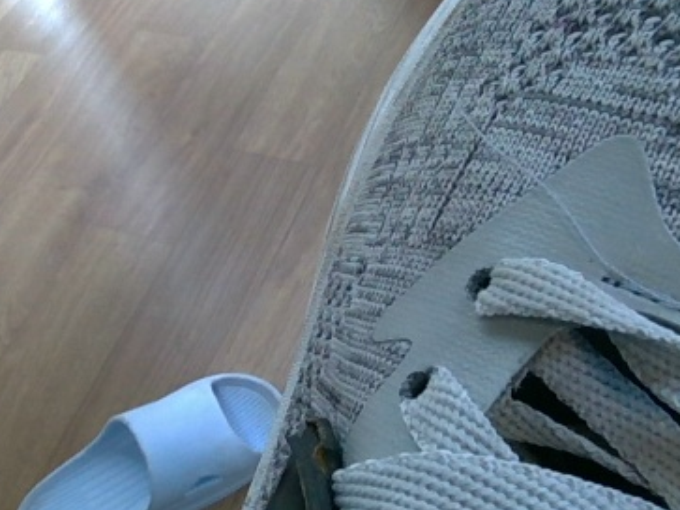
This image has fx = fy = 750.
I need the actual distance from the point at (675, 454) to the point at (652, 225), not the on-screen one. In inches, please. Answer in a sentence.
They're about 1.0 in apart.
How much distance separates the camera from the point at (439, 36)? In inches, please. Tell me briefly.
Around 4.6 in.
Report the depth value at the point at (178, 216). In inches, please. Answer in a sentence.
It's roughly 27.9 in from the lens.
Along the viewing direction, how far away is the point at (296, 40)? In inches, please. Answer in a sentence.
It's roughly 33.9 in from the lens.
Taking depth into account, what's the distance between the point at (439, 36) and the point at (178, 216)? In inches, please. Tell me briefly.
Somewhere around 24.2 in.
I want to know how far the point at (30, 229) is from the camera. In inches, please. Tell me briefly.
28.2 in from the camera.
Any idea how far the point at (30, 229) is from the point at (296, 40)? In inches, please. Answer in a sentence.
It's about 14.4 in.
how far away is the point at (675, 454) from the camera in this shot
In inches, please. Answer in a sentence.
That's 3.3 in.
